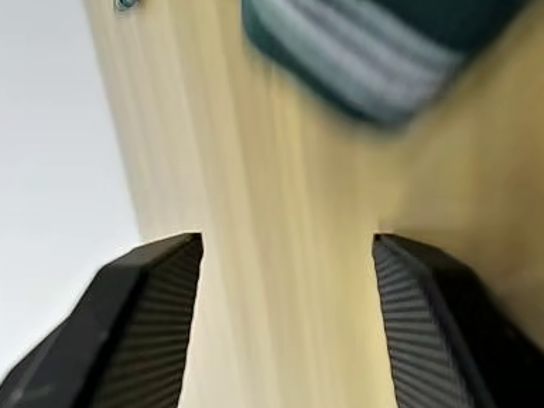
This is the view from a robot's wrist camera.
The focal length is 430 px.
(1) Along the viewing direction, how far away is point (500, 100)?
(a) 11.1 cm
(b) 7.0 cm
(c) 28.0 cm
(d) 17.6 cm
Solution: b
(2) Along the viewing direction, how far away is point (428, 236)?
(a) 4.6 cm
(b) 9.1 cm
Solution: b
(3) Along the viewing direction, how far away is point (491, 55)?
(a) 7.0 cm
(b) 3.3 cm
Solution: a
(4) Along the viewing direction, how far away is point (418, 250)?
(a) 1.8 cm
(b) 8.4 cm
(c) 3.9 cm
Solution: b
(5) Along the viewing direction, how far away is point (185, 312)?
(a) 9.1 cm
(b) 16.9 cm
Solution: a
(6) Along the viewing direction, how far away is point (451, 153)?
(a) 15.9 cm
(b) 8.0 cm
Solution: b
